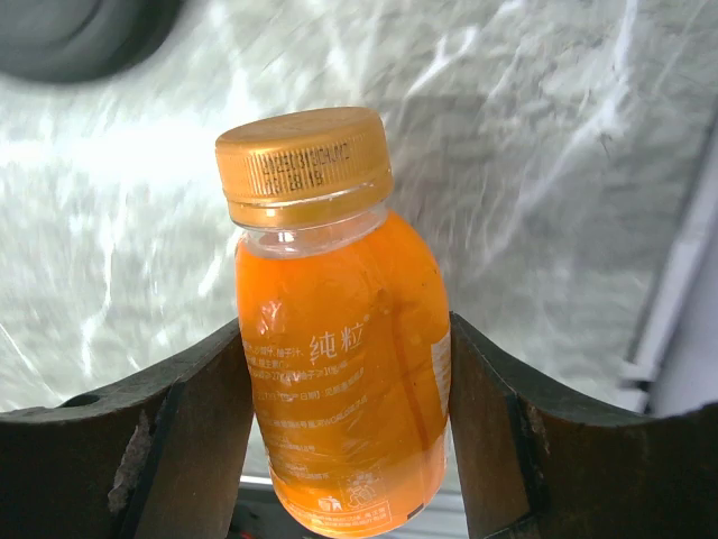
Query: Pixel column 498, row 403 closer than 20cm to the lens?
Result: Yes.
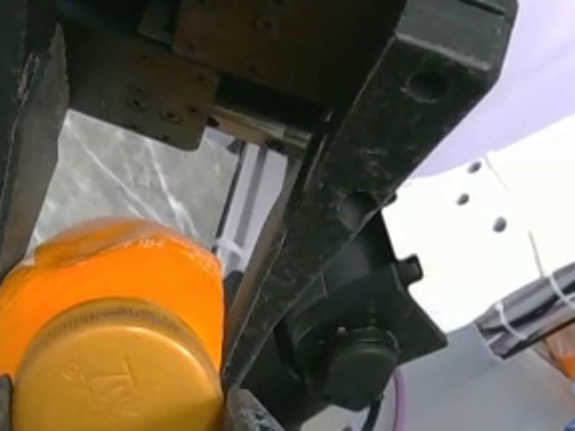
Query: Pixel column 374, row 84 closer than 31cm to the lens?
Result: Yes.
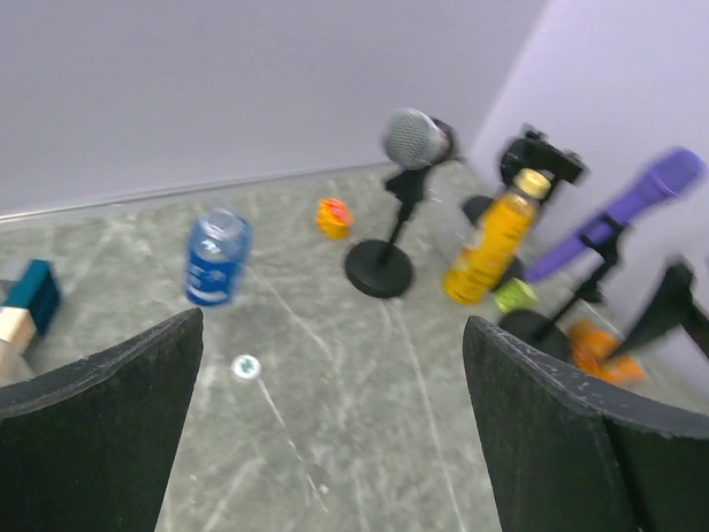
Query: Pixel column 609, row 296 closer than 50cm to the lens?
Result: No.
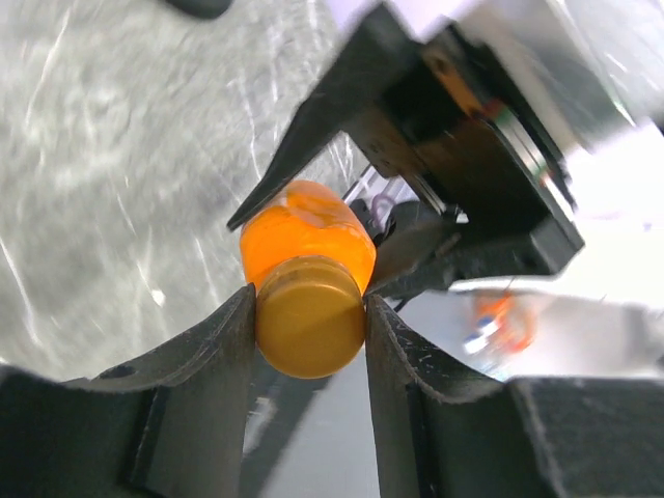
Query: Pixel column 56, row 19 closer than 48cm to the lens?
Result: Yes.
